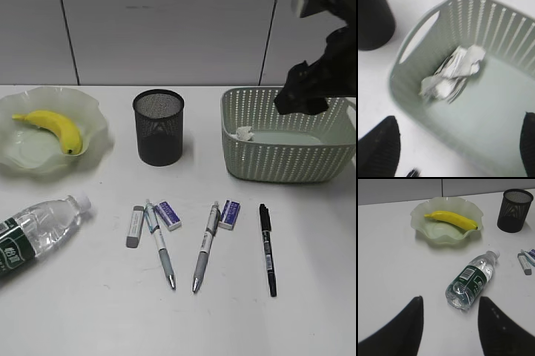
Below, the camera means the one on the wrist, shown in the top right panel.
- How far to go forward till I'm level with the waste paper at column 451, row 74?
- about 152 millimeters
